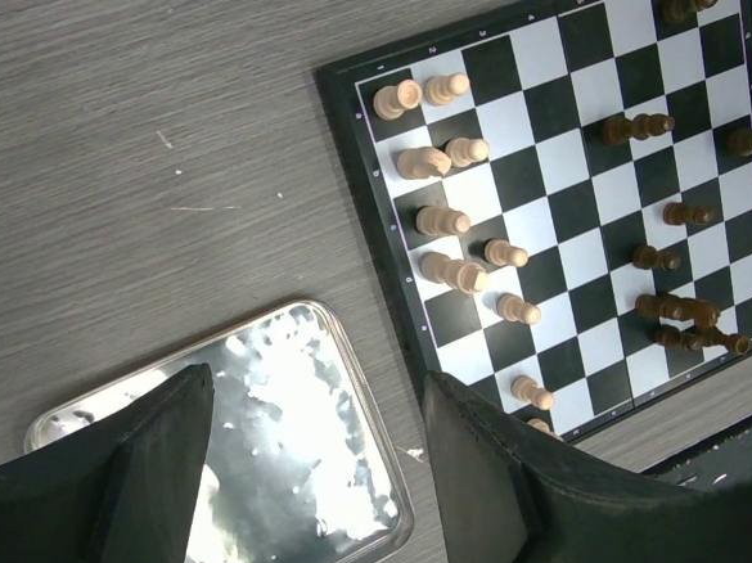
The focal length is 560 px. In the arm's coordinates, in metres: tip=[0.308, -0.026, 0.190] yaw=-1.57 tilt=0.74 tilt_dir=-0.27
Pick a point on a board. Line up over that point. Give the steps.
Board: pixel (568, 63)
Where the gripper would land: (245, 293)
Offset right in the picture ≈ 0.188 m
Offset up in the picture ≈ 0.132 m
Picture right, in the arm's axes = (cos(yaw), sin(yaw)) = (cos(-1.57), sin(-1.57)) = (0.001, -1.000)
Picture up, in the arm's axes = (-sin(yaw), cos(yaw)) = (1.000, 0.001)
Move = offset right × picture right + offset up × picture up = 0.188 × (0.001, -1.000) + 0.132 × (1.000, 0.001) = (0.132, -0.188) m
Target = tip + move = (0.308, -0.026) + (0.132, -0.188) = (0.440, -0.214) m
Distance to move = √(0.132² + (-0.188)²) = 0.230 m
Lined up before moving (within 0.02 m)? 0.230 ≥ 0.02, so no
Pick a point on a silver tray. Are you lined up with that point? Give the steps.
Silver tray: pixel (304, 508)
Where the gripper would land: (245, 293)
Offset right in the picture ≈ 0.034 m
Offset up in the picture ≈ -0.140 m
Picture right, in the arm's axes = (cos(yaw), sin(yaw)) = (cos(-1.57), sin(-1.57)) = (0.001, -1.000)
Picture up, in the arm's axes = (-sin(yaw), cos(yaw)) = (1.000, 0.001)
Move = offset right × picture right + offset up × picture up = 0.034 × (0.001, -1.000) + (-0.140) × (1.000, 0.001) = (-0.140, -0.034) m
Target = tip + move = (0.308, -0.026) + (-0.140, -0.034) = (0.168, -0.060) m
Distance to move = √((-0.140)² + (-0.034)²) = 0.144 m
Lined up (within 0.02 m)? 0.144 ≥ 0.02, so no
